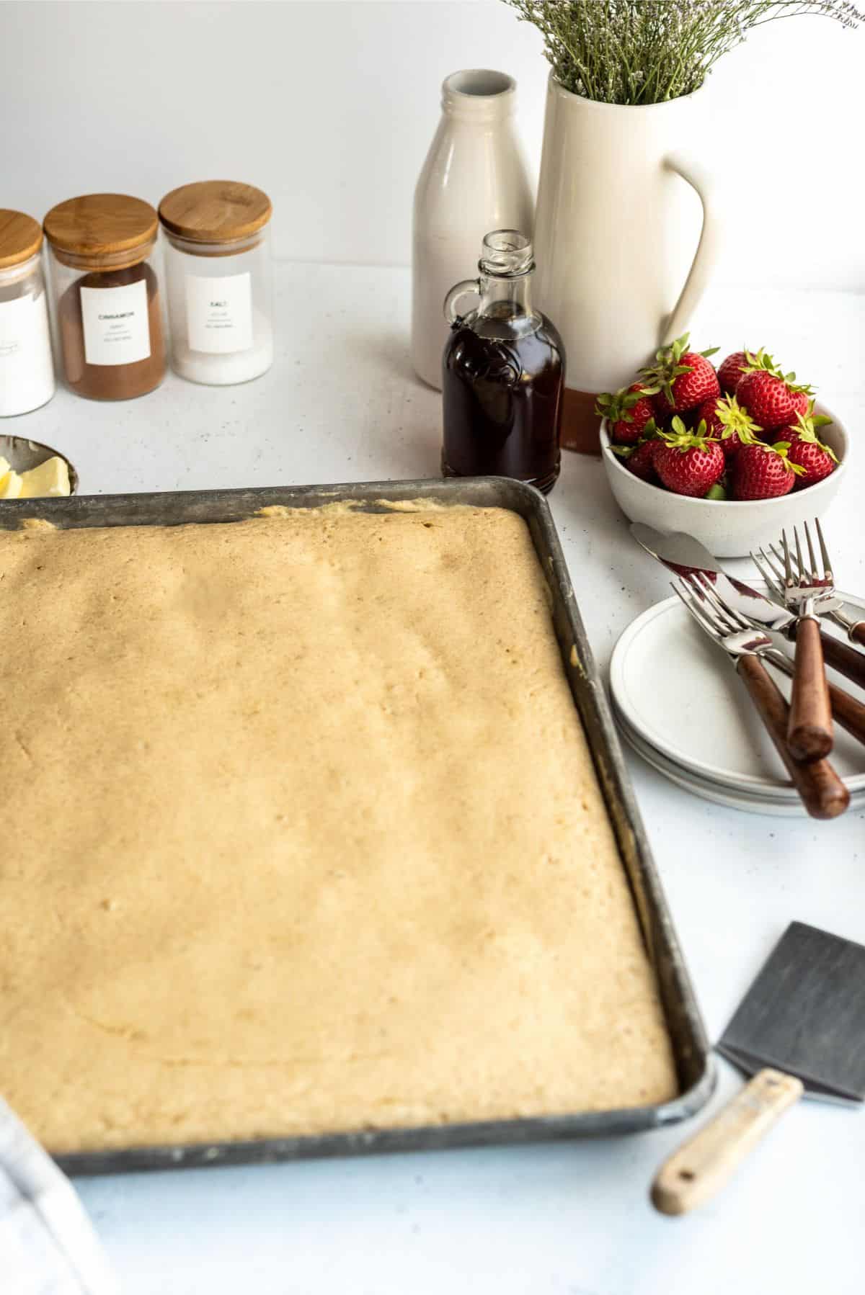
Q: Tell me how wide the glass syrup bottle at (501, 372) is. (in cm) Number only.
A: 7.2
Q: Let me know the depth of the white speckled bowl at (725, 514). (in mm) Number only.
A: 1134
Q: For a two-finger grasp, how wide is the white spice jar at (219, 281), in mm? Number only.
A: 70
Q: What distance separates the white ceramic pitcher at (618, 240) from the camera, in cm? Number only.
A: 118.2
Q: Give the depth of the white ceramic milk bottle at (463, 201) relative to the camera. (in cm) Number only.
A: 123.8
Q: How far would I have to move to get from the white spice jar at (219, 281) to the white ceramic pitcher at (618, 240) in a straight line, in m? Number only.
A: 0.272
